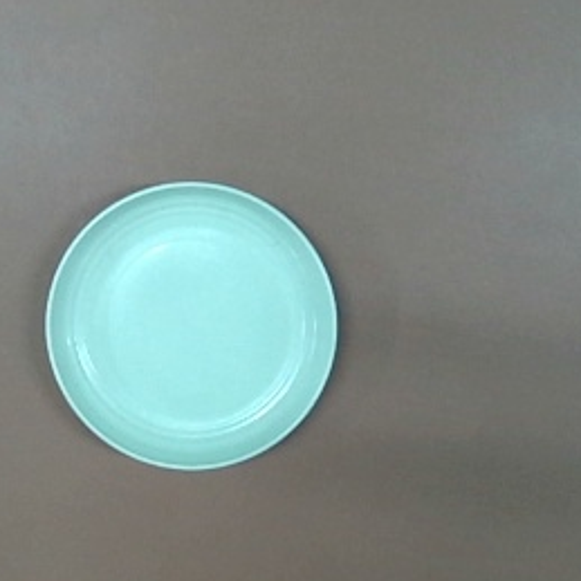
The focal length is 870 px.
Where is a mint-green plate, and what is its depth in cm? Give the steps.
Pixel: (191, 315)
Endpoints: (48, 326), (335, 326)
Size in pixels = 335 - 48 = 287 px
Real size: about 19.7 cm
Distance from the camera = focal length * real size / size in pixels = 870 * 19.7 / 287 = 59.7 cm
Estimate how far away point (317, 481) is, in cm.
63.5
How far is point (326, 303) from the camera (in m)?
0.595
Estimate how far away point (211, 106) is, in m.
0.593
